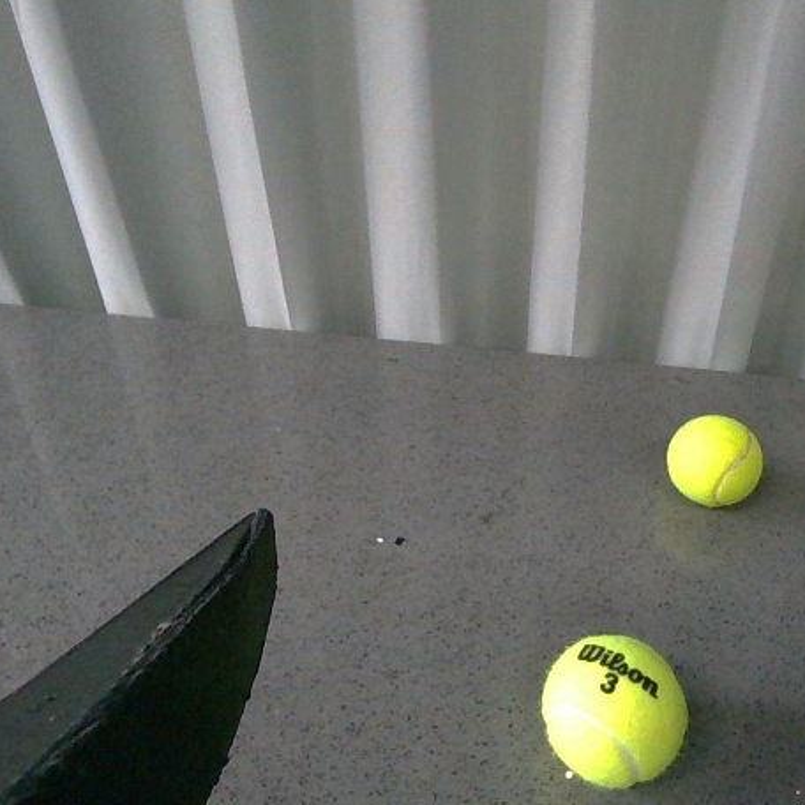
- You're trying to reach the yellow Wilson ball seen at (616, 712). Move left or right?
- The side of the gripper that the yellow Wilson ball seen at (616, 712) is on is the right.
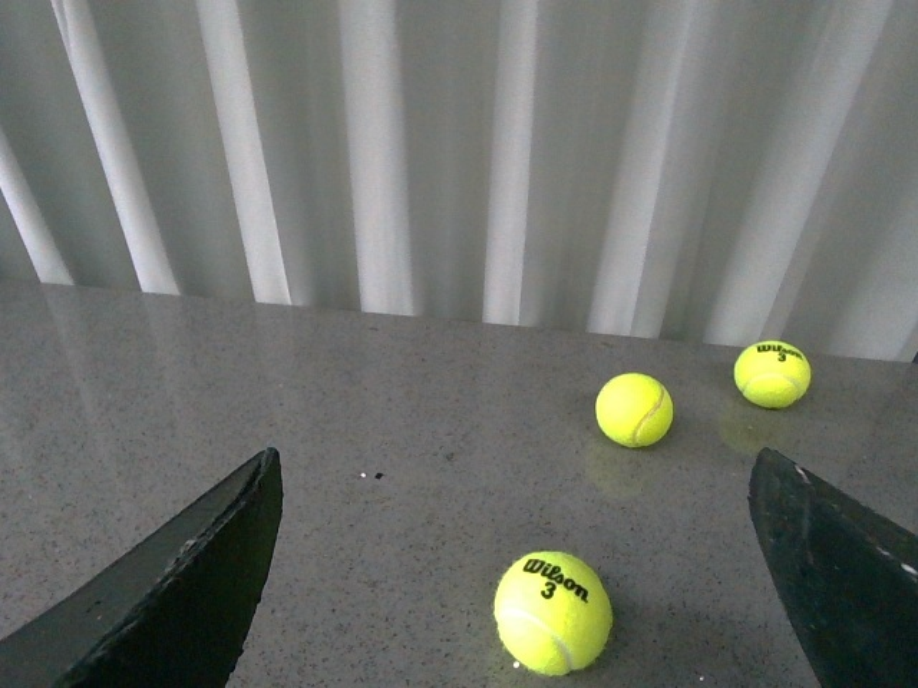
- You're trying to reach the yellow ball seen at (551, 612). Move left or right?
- The side of the gripper that the yellow ball seen at (551, 612) is on is the right.
